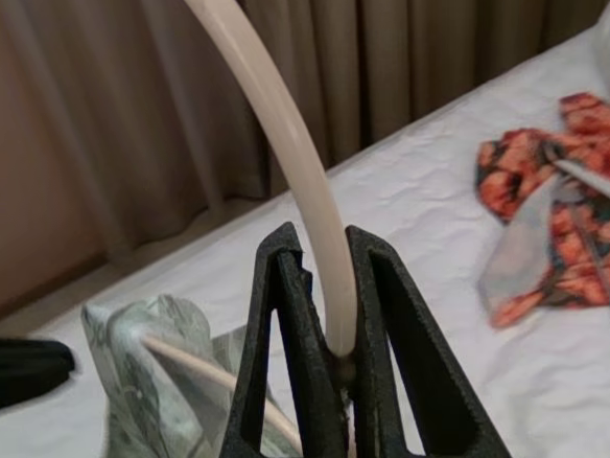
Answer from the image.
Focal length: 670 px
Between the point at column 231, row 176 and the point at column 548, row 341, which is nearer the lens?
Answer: The point at column 548, row 341
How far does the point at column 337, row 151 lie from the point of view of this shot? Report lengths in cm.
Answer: 190 cm
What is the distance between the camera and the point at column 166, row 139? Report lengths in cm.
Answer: 182 cm
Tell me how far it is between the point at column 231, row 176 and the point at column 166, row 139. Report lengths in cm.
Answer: 22 cm
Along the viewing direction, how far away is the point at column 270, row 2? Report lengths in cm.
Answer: 160 cm
